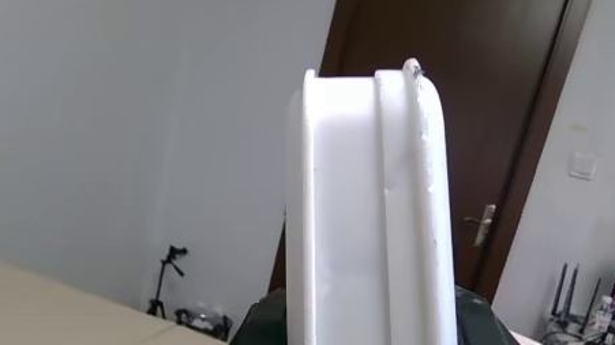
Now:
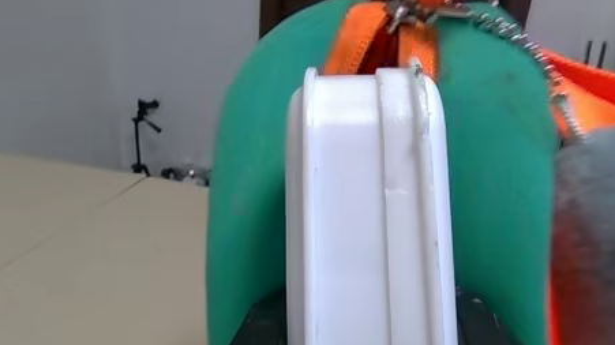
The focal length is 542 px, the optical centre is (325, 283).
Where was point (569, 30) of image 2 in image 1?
[550, 251]
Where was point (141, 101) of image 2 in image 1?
[172, 247]
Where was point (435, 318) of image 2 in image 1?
moved
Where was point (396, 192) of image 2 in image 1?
moved
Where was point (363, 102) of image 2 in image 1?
moved
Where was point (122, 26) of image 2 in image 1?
[171, 185]
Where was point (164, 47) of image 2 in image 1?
[203, 207]
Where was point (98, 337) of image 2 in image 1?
out of view
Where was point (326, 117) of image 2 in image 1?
moved
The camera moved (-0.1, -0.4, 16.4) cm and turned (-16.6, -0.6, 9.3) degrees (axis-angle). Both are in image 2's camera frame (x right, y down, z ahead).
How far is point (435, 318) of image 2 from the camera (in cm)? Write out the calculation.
In image 1: it moved, so can't triangulate
Depth ≈ 8.8 cm
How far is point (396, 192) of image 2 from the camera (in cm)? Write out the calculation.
In image 1: it moved, so can't triangulate
Depth ≈ 9.4 cm
